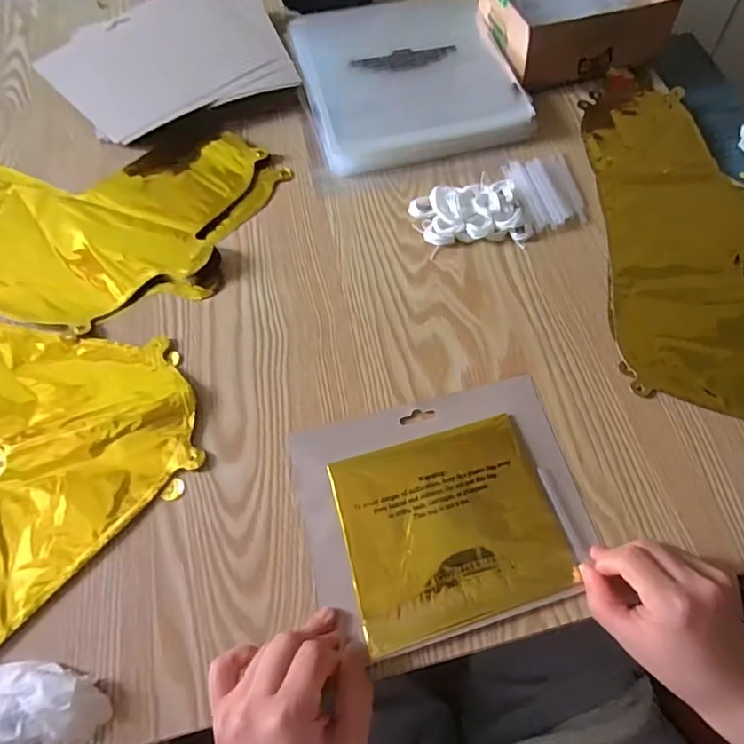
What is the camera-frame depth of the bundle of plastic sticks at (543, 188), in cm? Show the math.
Edges: (530, 159), (560, 226)
Real size across the line of sight ≈ 7.1 cm
Size in pixels = √((560 - 530)² + (226 - 159)²) = 73 px
Focal length ≈ 530 px
Distance from the camera = focal length × real size / size in pixels = 530 × 7.1 / 73 = 51.5 cm
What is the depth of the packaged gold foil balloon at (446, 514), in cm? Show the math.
Edges: (309, 558), (577, 487)
Real size across the line of sight ≈ 19.7 cm
Size in pixels = √((577 - 309)² + (558 - 487)²) = 277 px
Distance from the camera = focal length × real size / size in pixels = 530 × 19.7 / 277 = 37.7 cm
